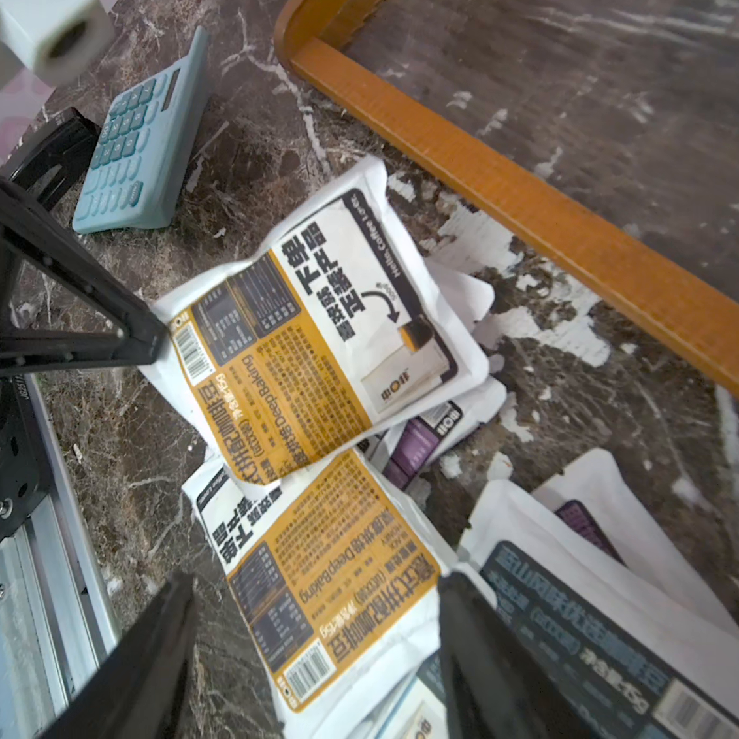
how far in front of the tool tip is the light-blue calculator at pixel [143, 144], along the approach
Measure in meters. 0.278
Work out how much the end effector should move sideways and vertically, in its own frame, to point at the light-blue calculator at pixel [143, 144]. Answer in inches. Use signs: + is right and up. -4.9, 2.7
